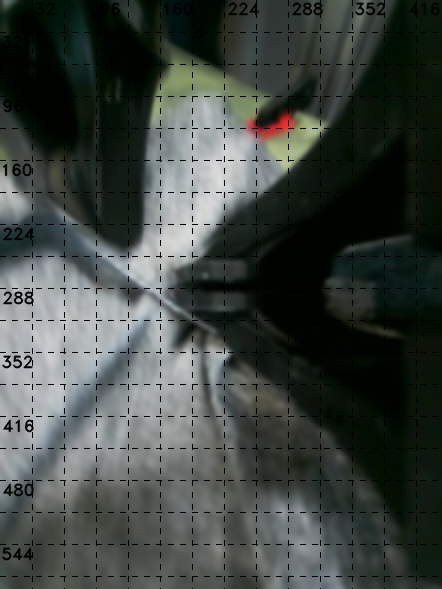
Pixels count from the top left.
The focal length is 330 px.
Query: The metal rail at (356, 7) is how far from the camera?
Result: 11.3 in, roughly.
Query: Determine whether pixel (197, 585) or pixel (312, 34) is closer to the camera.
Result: It's pixel (197, 585).
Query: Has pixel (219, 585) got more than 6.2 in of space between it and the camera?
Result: No.
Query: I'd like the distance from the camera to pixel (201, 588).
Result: About 3.7 in from the camera.
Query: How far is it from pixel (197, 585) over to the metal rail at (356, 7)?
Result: My estimate is 16.2 in.
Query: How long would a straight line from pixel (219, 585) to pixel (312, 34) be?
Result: roughly 15.9 in
